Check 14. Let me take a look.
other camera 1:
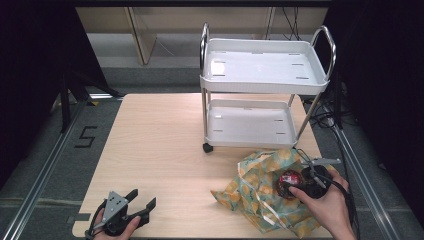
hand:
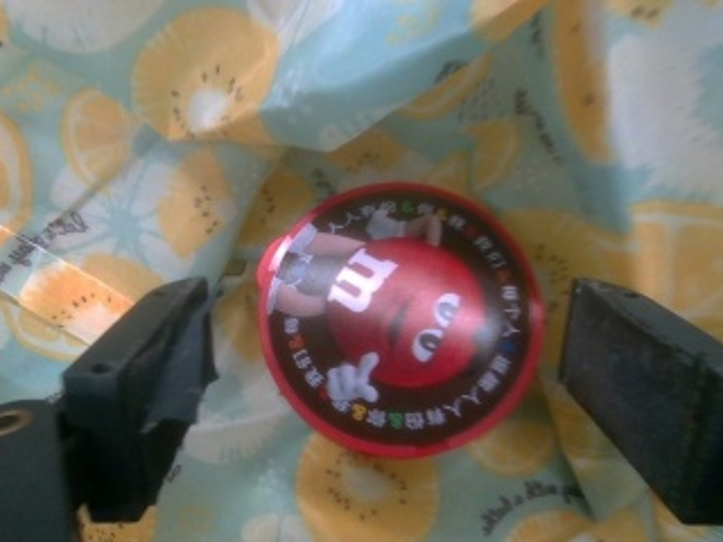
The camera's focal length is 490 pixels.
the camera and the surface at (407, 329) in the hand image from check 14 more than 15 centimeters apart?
no
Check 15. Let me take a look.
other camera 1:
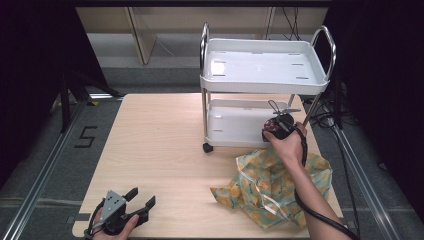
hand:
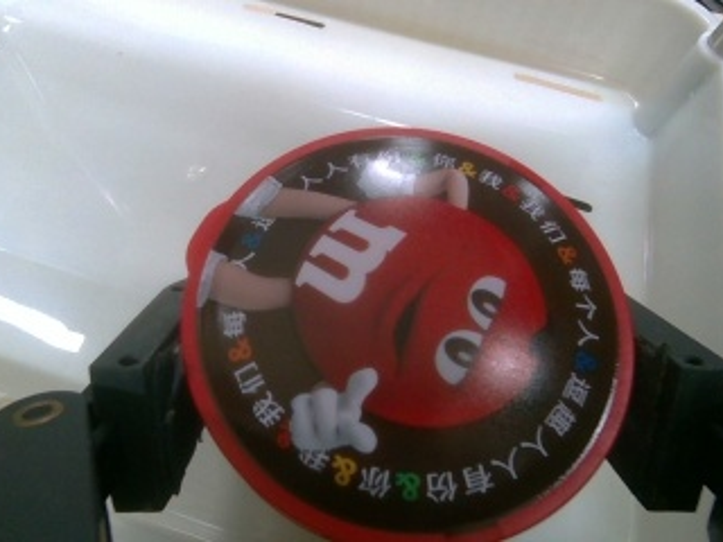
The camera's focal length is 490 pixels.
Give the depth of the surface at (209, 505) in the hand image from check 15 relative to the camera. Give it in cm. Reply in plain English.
Along the camera's viewing axis, the surface at (209, 505) in the hand image from check 15 is 15.4 centimeters out.
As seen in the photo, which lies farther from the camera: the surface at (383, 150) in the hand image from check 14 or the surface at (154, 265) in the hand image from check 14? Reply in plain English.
Ranking the surface at (383, 150) in the hand image from check 14 and the surface at (154, 265) in the hand image from check 14 by depth, the farther comes out as the surface at (383, 150) in the hand image from check 14.
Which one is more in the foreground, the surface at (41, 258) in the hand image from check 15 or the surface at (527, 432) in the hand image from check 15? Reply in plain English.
Of the surface at (41, 258) in the hand image from check 15 and the surface at (527, 432) in the hand image from check 15, the shallower in depth is the surface at (527, 432) in the hand image from check 15.
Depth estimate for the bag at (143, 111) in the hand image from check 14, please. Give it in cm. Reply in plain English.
Measured from the camera, the bag at (143, 111) in the hand image from check 14 is 13.4 centimeters away.
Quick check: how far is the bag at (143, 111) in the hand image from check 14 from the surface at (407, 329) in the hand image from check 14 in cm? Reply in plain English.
The actual distance between the bag at (143, 111) in the hand image from check 14 and the surface at (407, 329) in the hand image from check 14 is close to 9.4 centimeters.
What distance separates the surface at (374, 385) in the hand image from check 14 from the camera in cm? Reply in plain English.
Looking through the camera, the surface at (374, 385) in the hand image from check 14 is about 11.0 centimeters away.
